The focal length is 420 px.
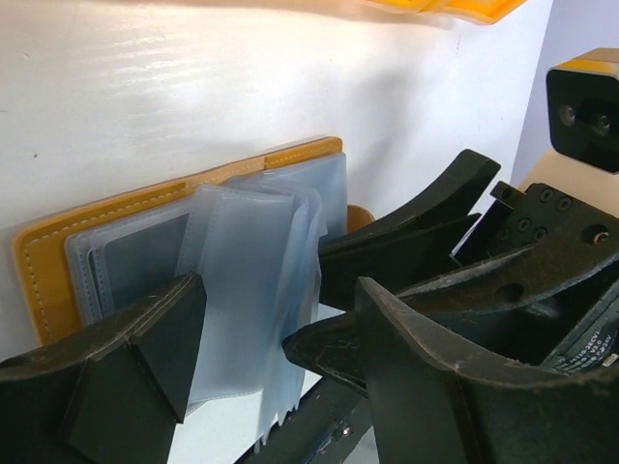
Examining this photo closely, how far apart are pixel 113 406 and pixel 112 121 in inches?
3.33

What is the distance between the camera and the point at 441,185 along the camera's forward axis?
21.3 centimetres

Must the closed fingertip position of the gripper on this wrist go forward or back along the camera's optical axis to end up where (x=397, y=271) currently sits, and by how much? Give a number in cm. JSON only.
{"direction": "forward", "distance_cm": 6.2}

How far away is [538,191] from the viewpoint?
0.621 feet

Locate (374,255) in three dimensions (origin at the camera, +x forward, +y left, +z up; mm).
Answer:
(204, -31, -11)

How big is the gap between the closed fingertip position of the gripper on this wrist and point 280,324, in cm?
2.7

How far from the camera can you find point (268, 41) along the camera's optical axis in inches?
6.52

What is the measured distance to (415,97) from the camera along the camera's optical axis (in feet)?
0.95

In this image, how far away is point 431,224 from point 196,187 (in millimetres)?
114

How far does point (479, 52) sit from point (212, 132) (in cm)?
29.9

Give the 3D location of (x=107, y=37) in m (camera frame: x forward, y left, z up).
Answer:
(0.116, 0.057, 0.055)

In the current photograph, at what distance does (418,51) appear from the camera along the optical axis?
0.27 meters

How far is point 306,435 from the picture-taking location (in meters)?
0.30

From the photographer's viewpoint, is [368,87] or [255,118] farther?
[368,87]

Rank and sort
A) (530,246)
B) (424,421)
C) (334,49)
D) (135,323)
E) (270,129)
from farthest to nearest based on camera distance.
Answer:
(334,49)
(270,129)
(530,246)
(135,323)
(424,421)

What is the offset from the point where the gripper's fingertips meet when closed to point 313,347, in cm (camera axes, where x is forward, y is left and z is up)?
(0.4, -1.3, -2.4)

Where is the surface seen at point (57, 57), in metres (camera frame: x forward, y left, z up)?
(0.107, 0.066, 0.046)

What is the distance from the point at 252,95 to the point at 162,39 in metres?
0.04

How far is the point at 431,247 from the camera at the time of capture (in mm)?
210

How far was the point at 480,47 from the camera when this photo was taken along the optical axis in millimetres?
364

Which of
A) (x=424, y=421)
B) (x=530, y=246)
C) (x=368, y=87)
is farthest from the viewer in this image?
(x=368, y=87)

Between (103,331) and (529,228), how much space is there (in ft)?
0.56

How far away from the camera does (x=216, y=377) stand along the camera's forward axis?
165 millimetres

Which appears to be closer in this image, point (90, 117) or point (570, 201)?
point (90, 117)

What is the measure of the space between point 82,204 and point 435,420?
0.11 metres

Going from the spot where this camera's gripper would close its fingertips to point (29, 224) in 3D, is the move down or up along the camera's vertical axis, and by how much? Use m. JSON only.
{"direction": "up", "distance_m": 0.020}

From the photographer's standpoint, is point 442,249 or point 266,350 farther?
point 442,249
